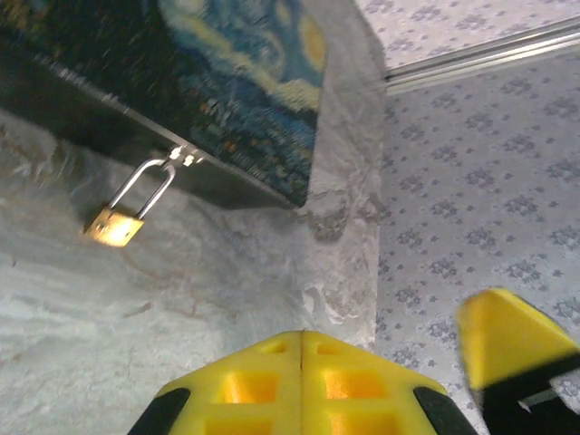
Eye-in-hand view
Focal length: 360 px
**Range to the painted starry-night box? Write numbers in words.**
one hundred seventy-eight millimetres

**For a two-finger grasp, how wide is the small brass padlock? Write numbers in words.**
twenty-four millimetres

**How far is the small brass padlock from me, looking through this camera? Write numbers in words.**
two hundred thirty-five millimetres

